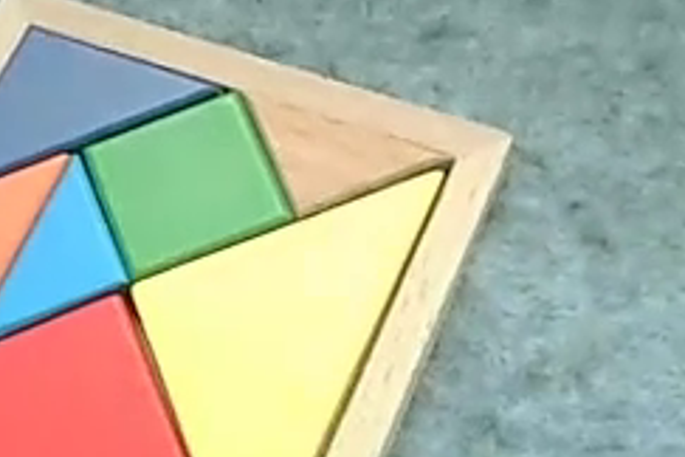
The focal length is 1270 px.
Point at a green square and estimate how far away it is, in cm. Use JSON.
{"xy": [181, 181], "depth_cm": 26.5}
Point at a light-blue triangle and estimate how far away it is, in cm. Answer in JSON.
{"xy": [71, 258], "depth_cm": 26.1}
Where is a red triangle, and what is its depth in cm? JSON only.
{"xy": [23, 438], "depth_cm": 24.5}
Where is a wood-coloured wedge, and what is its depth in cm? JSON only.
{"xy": [350, 150], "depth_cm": 26.7}
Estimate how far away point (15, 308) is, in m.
0.257
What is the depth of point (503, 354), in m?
0.255
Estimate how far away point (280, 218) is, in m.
0.261
